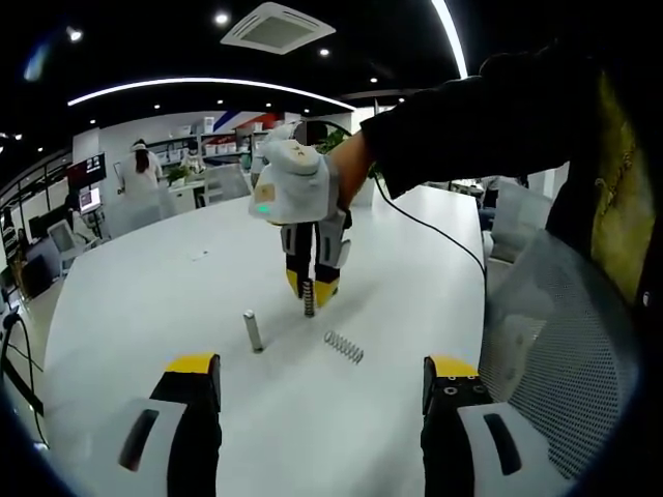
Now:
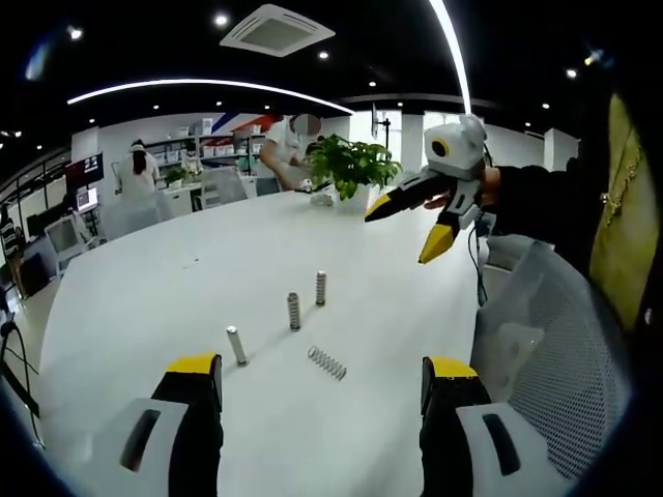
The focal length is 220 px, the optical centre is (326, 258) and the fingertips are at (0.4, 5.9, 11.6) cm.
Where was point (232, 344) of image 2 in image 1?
[248, 329]
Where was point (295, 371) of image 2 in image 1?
[311, 355]
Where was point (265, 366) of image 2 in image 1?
[281, 351]
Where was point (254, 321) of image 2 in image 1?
[267, 309]
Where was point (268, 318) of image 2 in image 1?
[282, 305]
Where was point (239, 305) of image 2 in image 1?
[249, 297]
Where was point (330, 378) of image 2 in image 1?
[347, 361]
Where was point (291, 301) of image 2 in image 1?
[305, 288]
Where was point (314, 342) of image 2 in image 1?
[330, 327]
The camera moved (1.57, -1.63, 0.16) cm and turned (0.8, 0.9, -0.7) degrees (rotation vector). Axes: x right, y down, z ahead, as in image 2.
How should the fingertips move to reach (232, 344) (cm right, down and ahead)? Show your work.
In image 1: (248, 329)
Lens distortion: too large to triangulate
Estimated depth ~ 21.4 cm
Right of the camera ~ -10.4 cm
Down from the camera ~ 9.5 cm
Offset = (right, down, depth) - fingertips = (-10.4, 9.5, 21.4) - (0.4, 5.9, 11.6) = (-10.8, 3.6, 9.8) cm
Would closing now pinch that exact spot? no
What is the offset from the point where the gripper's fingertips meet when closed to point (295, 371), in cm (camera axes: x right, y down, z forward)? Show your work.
In image 1: (311, 355)
Lens distortion: too large to triangulate
Estimated depth ~ 23.2 cm
Right of the camera ~ -3.6 cm
Down from the camera ~ 13.3 cm
Offset = (right, down, depth) - fingertips = (-3.6, 13.3, 23.2) - (0.4, 5.9, 11.6) = (-4.0, 7.4, 11.6) cm
Would closing now pinch that exact spot? no
